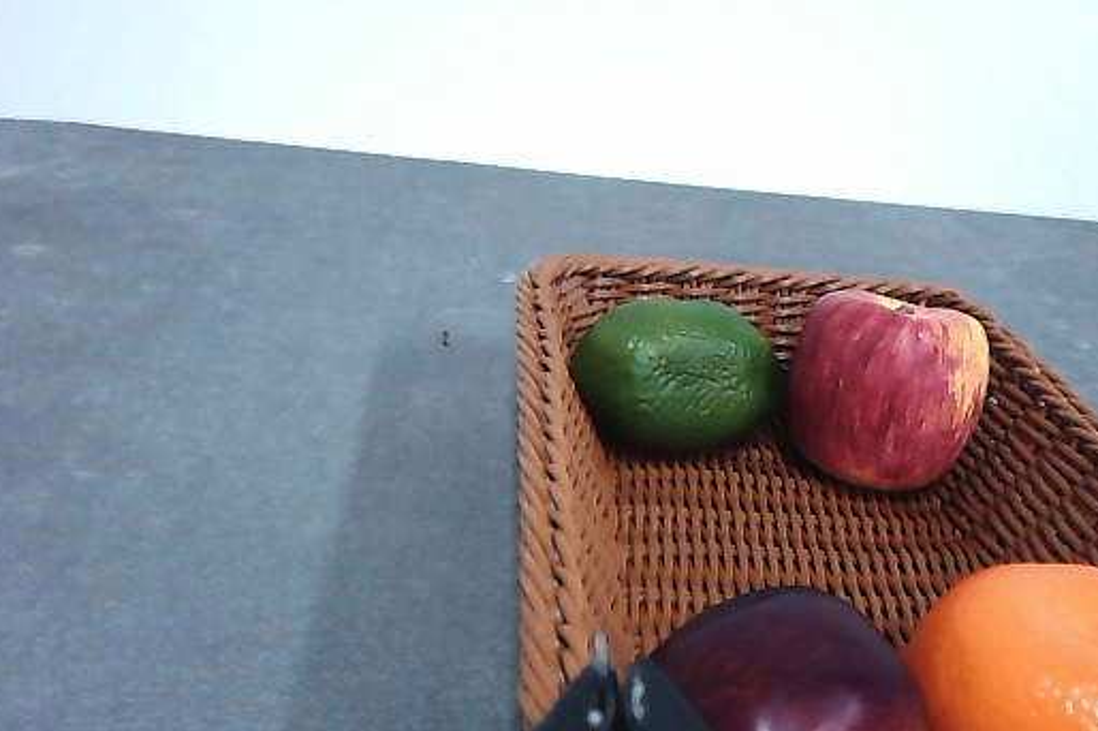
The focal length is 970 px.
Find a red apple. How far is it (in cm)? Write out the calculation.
Pixel: (887, 372)
Endpoints: (791, 373), (979, 412)
Span in the image = √((979 − 791)² + (412 − 373)²) = 192 px
Real span ≈ 6.8 cm
Depth = focal length × real span ÷ span in the image = 970 × 6.8 ÷ 192 = 34.4 cm
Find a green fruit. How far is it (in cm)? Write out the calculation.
Pixel: (673, 375)
Endpoints: (677, 300), (677, 449)
Span in the image = 449 − 300 = 149 px
Real span ≈ 5.6 cm
Depth = focal length × real span ÷ span in the image = 970 × 5.6 ÷ 149 = 36.5 cm
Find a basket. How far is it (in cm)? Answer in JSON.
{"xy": [635, 543], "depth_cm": 32.8}
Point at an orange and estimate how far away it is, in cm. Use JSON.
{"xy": [1092, 710], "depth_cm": 21.0}
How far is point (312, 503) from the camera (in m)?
0.348
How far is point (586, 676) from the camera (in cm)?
12.1
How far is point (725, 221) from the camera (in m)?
0.671
